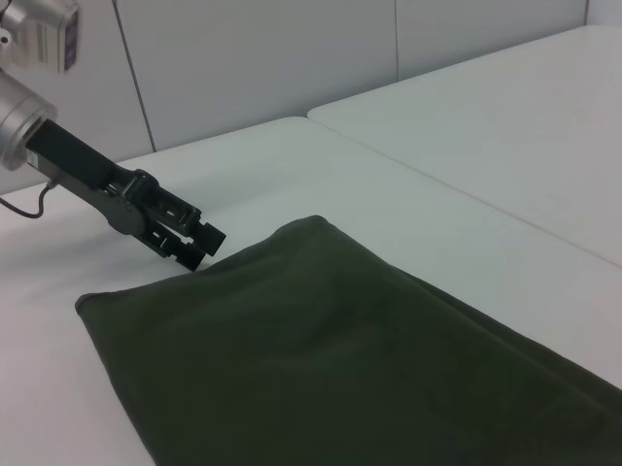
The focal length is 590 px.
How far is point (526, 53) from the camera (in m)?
0.93
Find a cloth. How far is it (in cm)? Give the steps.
Pixel: (301, 353)
Edges: (93, 341), (533, 341)
Apparent span = 533 - 93 = 440 px
True span ≈ 29.4 cm
Depth = focal length * true span / apparent span = 590 * 29.4 / 440 = 39.4 cm
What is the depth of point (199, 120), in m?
0.76
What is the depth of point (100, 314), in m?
0.45
